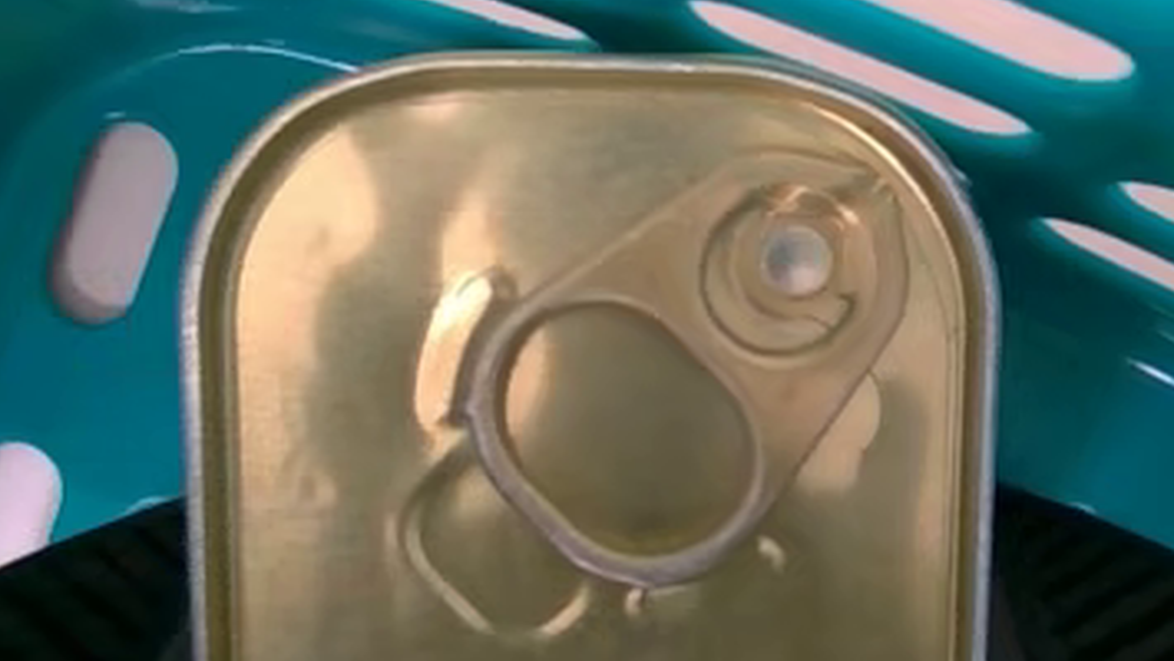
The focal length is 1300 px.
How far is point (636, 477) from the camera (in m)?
0.09
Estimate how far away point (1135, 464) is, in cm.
14.4
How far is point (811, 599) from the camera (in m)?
0.09
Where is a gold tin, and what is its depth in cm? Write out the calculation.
Position in the image: (593, 358)
Endpoints: (200, 636), (980, 636)
Size in the image = 980 - 200 = 780 px
Real size ≈ 5.6 cm
Distance from the camera = focal length · real size / size in the image = 1300 · 5.6 / 780 = 9.3 cm
